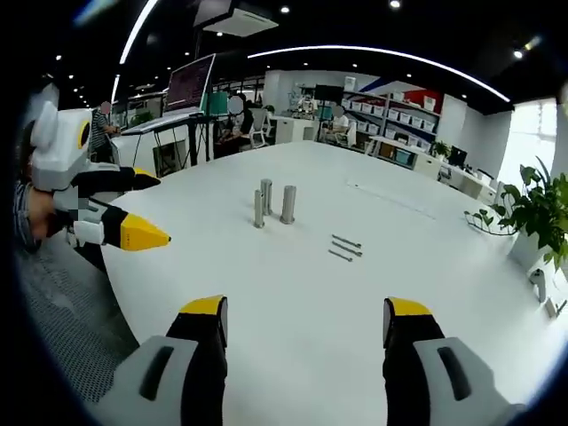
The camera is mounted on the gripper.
[request] Which is at less depth: the spot at pixel (210, 93) or the spot at pixel (329, 294)?
[reply] spot at pixel (329, 294)
[request] Please verify whether the lens is less than 6m from the spot at pixel (361, 96). Answer yes or no.
[reply] yes
[request] Which one is farther, camera-wise: the spot at pixel (368, 277) or the spot at pixel (219, 177)?
[reply] spot at pixel (219, 177)
[request] Depth comparison between the spot at pixel (258, 128) and the spot at pixel (294, 127): which is farther?
[reply] spot at pixel (294, 127)
[request] what is distance between the spot at pixel (361, 96) and the spot at pixel (210, 93)
(in metres) Roughly is fine. Leave out the unit.
[reply] 4.5
[request] I'd like to know the distance between the spot at pixel (219, 177) and the spot at pixel (329, 294). (in metres) Roughly is fine. Leave out the unit.
[reply] 0.4
[request] The spot at pixel (368, 277) and the spot at pixel (294, 127): distance, in metres? Roughly is fine. Leave out the unit.
[reply] 3.4
